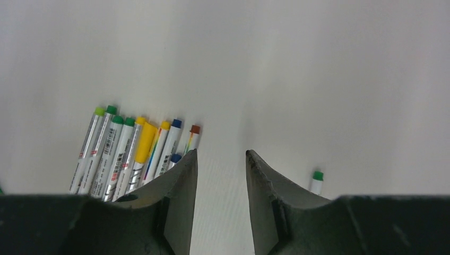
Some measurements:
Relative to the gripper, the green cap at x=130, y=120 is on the left.
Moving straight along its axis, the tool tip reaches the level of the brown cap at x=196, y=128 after 2.7 inches.
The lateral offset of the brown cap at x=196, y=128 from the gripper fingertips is 1.1 inches to the left.
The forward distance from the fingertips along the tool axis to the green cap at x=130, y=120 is 2.9 inches.
